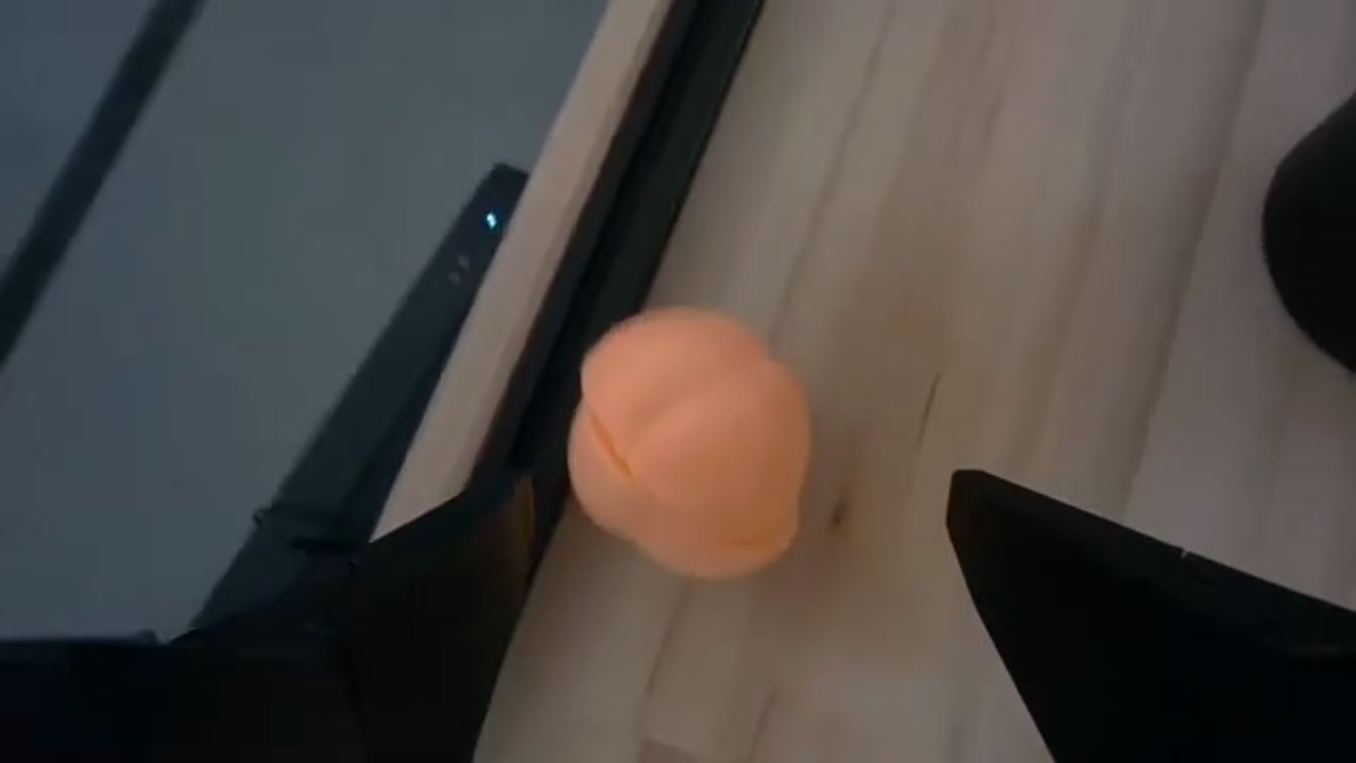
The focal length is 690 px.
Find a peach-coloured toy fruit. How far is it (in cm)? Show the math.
Position in the image: (689, 433)
Edges: (670, 568), (711, 313)
Apparent size = √((711 − 670)² + (568 − 313)²) = 258 px
True size ≈ 5.1 cm
Depth = focal length × true size ÷ apparent size = 690 × 5.1 ÷ 258 = 13.6 cm
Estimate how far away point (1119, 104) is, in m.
0.180
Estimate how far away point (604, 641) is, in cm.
15.3
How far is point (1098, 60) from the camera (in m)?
0.182
